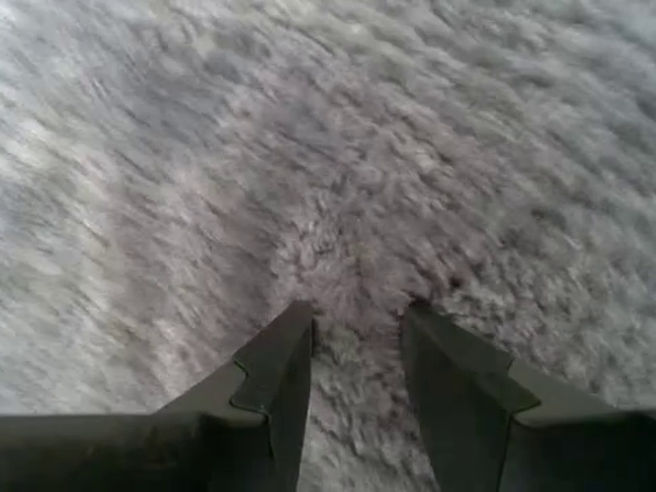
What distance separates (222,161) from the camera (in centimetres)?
11.5

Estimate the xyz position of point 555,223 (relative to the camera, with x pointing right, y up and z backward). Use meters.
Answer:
(0.050, 0.005, -0.098)

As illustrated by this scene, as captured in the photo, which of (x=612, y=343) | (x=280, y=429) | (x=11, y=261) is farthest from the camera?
(x=11, y=261)

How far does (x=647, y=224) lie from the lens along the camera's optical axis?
0.093 metres

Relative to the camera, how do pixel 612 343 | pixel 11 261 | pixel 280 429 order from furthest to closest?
pixel 11 261 → pixel 612 343 → pixel 280 429

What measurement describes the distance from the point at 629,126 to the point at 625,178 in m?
0.011

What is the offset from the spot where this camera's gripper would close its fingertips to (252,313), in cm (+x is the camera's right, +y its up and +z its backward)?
(-2.8, 0.2, -0.4)

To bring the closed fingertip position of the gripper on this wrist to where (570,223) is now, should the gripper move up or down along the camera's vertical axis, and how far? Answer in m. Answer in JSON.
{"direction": "up", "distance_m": 0.024}

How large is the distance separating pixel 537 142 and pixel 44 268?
0.136 meters

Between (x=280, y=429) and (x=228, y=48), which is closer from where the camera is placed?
(x=280, y=429)

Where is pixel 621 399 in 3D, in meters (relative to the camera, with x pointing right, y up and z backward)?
(0.062, -0.032, -0.094)

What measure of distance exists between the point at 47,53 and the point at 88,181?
4.1 cm

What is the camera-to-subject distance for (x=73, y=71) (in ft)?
0.409

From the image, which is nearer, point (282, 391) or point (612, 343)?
point (282, 391)

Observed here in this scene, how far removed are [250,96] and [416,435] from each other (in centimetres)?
9.3

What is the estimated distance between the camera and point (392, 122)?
10.4cm

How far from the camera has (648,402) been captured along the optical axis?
0.307 feet

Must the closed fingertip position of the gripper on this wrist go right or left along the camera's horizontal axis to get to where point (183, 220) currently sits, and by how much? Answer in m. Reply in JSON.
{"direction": "left", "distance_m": 0.047}

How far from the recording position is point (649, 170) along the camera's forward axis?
9.3 centimetres

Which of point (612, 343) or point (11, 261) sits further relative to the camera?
point (11, 261)

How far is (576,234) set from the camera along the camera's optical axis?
97mm

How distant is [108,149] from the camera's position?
0.122 meters

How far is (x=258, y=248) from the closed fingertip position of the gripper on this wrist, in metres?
0.032

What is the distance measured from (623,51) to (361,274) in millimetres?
73

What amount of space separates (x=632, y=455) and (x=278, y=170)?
0.298 ft

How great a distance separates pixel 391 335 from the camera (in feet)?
0.347

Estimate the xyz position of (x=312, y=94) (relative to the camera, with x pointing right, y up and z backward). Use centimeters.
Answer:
(-0.4, 3.7, -10.8)
